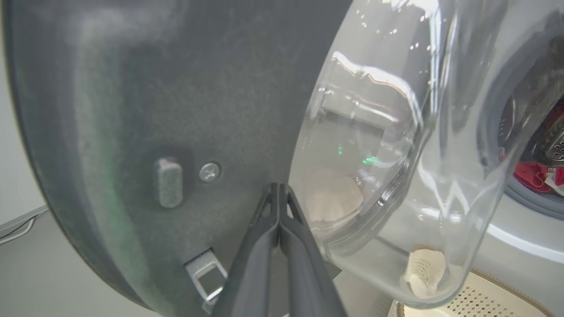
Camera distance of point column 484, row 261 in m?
The depth is 0.456 meters.

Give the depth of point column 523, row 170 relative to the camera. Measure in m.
Roughly 0.369 meters from the viewpoint.

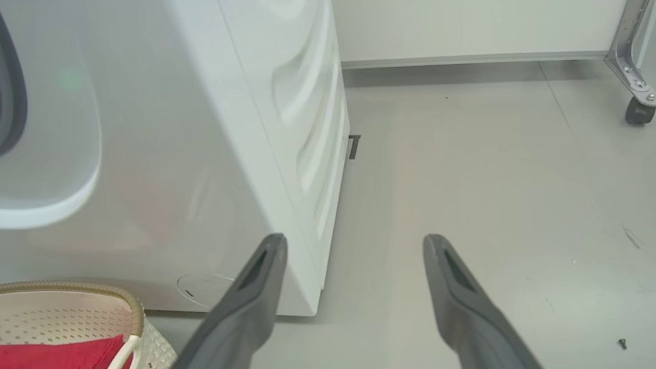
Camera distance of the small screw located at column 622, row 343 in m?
The depth is 0.418 meters.

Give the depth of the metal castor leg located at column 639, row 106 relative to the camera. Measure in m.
Roughly 0.703 meters from the viewpoint.

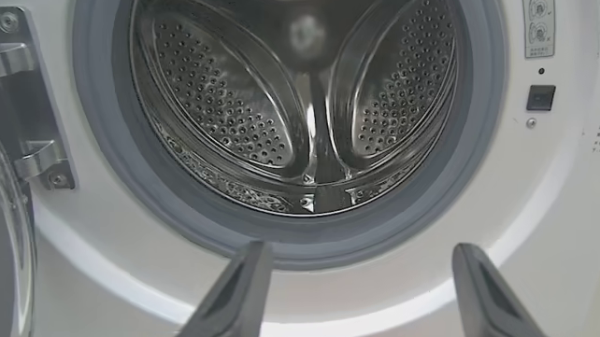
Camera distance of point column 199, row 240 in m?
The depth is 0.454 meters.

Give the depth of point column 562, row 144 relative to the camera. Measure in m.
Roughly 0.382 meters from the viewpoint.

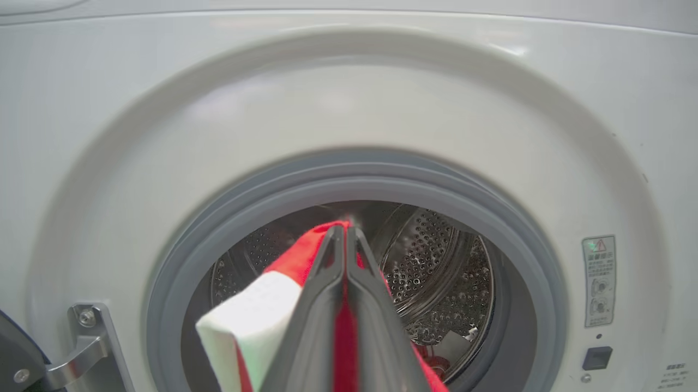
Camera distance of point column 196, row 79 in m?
The depth is 0.163 meters.

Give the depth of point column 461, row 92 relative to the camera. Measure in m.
Roughly 0.175 meters from the viewpoint.

